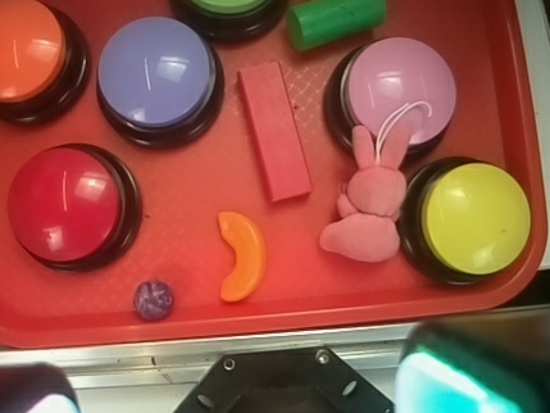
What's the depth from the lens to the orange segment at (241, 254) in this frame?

Approximately 283mm.

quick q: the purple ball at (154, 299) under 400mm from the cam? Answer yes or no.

yes

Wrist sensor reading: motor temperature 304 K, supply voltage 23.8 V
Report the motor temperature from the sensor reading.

304 K

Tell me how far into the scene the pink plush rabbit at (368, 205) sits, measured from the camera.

Approximately 268mm.

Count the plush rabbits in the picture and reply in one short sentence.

There is one plush rabbit.

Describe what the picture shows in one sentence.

A red tray holds several colourful round buttons with black bases, a pink plush rabbit, a red block, a green cylinder, a curved orange piece and a small purple ball, with part of a gripper visible at the bottom.

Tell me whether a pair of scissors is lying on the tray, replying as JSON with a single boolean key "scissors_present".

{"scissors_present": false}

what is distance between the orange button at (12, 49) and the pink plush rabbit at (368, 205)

250mm

